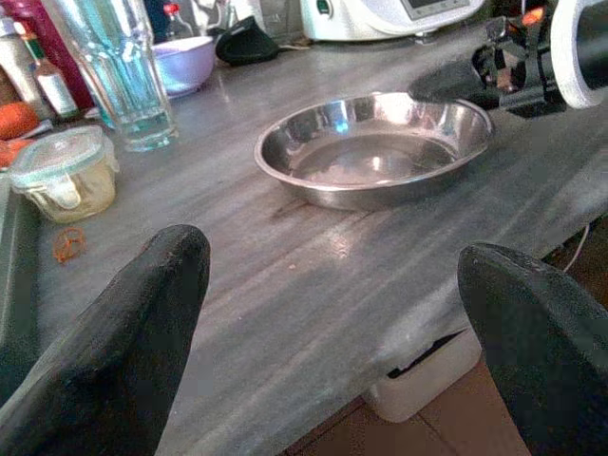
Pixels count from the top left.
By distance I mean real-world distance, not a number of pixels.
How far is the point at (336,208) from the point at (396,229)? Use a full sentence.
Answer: The point at (336,208) and the point at (396,229) sit about 0.040 meters from each other.
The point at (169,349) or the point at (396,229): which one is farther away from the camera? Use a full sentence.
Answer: Of the two, the point at (169,349) and the point at (396,229), the farther is the point at (396,229).
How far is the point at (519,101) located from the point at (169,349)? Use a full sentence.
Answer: The straight-line distance between the point at (519,101) and the point at (169,349) is 0.239 meters.
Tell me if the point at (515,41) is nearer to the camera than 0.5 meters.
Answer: Yes
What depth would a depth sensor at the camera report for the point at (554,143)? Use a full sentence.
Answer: Relative to the camera, the point at (554,143) sits at a depth of 0.238 meters.
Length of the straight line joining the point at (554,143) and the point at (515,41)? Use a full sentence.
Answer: The direct distance between the point at (554,143) and the point at (515,41) works out to 0.070 meters.
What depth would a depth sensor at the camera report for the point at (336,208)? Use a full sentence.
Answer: The z-distance from the camera to the point at (336,208) is 0.227 meters.
